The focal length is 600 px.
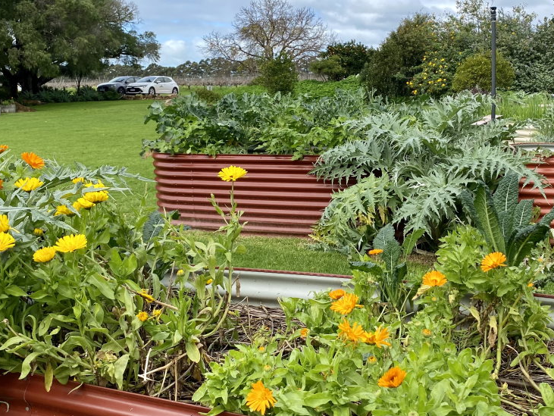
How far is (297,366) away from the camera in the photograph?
137 cm

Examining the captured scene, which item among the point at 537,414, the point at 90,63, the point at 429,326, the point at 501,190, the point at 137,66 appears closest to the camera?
the point at 537,414

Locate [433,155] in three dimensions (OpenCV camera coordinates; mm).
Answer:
(1167, -387, 4348)

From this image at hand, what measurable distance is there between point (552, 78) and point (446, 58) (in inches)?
174

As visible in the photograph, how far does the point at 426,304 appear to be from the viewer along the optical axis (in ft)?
5.90

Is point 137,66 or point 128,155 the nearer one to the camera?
point 128,155

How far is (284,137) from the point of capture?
16.9 feet

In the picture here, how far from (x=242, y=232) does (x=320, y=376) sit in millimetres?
4017

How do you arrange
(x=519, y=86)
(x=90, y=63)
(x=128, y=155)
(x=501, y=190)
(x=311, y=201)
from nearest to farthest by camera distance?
(x=501, y=190)
(x=311, y=201)
(x=128, y=155)
(x=519, y=86)
(x=90, y=63)

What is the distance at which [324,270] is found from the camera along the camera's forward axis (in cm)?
423

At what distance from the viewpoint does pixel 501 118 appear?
4682 millimetres

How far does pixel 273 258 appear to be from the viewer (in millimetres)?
4529

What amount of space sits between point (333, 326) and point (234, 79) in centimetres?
3562

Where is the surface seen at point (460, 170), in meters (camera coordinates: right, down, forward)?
(1.25, -0.26, 3.97)

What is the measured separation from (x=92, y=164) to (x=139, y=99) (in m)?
24.9

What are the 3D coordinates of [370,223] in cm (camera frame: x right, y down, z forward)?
(64, 10, 406)

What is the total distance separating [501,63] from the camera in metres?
17.3

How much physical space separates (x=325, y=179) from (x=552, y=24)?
70.3 ft

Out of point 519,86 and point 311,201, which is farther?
point 519,86

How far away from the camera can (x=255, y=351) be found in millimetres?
1467

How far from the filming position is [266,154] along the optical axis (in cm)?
523

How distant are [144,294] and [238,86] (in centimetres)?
2978

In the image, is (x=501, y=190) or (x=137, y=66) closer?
(x=501, y=190)
